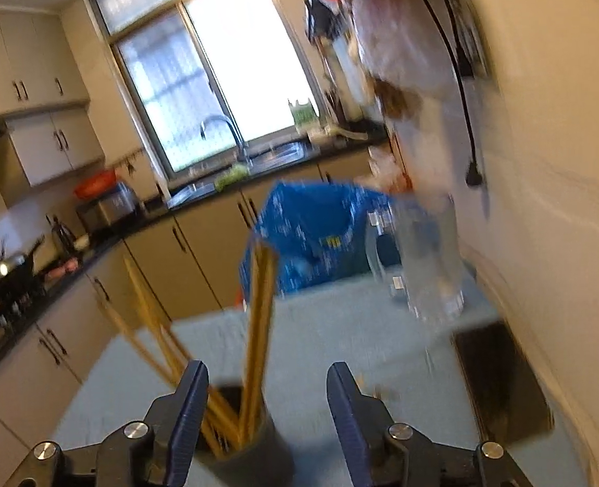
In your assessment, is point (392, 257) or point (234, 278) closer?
point (392, 257)

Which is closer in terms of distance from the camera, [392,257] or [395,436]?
[395,436]

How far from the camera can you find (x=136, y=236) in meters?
1.532

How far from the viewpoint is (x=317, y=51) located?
1.595 meters

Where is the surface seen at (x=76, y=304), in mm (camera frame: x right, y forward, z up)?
(-946, 1103, -236)

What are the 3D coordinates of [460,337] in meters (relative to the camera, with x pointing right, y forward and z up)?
(0.193, 0.332, -0.104)

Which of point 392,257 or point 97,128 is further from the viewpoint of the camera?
point 97,128

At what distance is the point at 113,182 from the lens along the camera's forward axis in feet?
5.883

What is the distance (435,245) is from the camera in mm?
348

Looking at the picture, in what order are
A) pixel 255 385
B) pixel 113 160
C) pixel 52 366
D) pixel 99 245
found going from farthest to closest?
pixel 113 160 → pixel 99 245 → pixel 52 366 → pixel 255 385

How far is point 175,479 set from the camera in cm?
5.3

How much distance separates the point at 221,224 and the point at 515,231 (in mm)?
1274

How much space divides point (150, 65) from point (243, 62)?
0.656 metres

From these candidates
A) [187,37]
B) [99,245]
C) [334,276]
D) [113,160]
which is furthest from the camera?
[113,160]

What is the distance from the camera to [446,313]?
383mm

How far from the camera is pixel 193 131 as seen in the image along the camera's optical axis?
1.962m

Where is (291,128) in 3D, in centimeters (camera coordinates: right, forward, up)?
(-3.8, 190.5, 71.6)

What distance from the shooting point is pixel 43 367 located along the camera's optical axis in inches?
32.62

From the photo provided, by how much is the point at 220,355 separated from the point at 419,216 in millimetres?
340

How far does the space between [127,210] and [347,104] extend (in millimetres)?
1329

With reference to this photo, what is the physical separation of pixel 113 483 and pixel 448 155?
0.800m

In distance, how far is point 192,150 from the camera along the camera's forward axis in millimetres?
2009

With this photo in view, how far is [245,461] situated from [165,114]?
218.9cm
